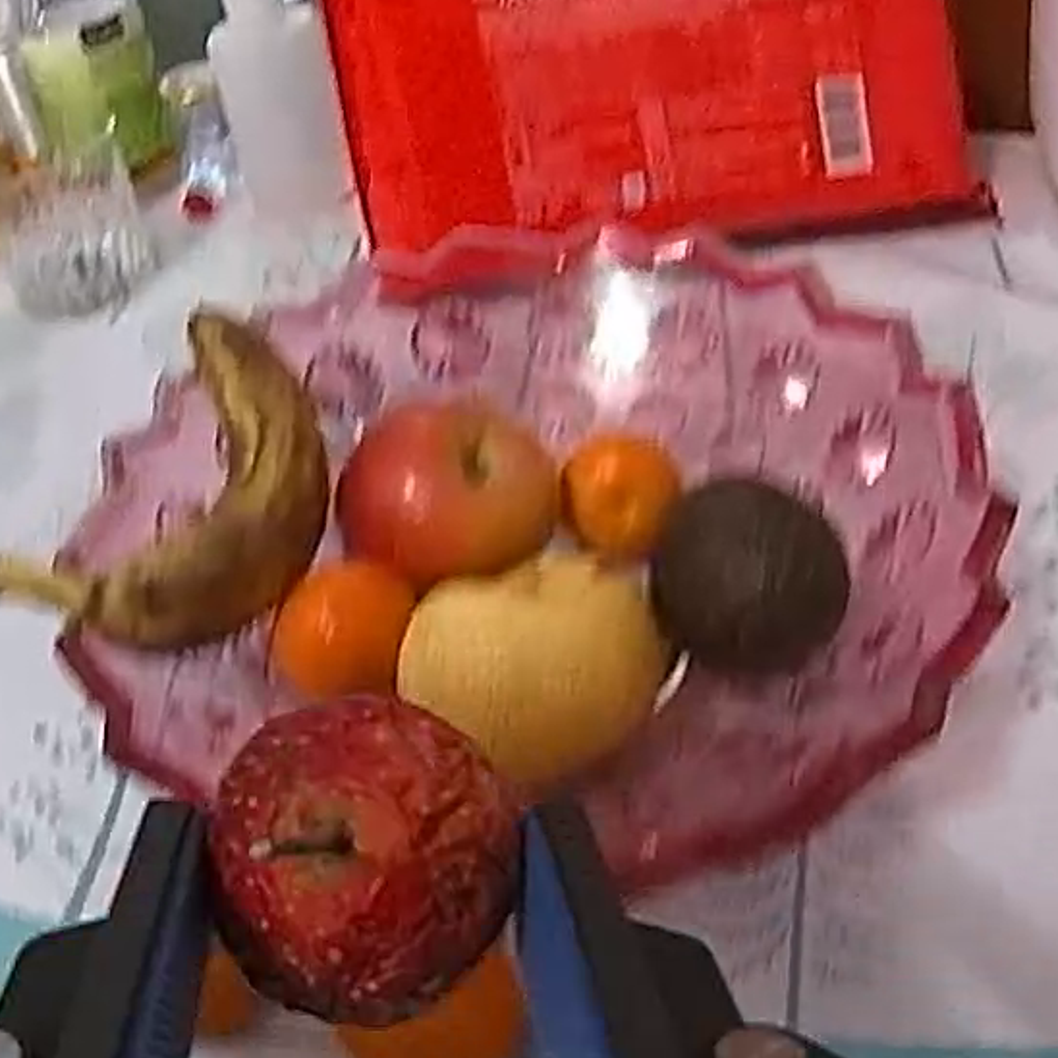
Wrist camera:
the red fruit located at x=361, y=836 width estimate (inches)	1
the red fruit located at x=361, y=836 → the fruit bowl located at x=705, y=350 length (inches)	13
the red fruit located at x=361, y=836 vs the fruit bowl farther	fruit bowl
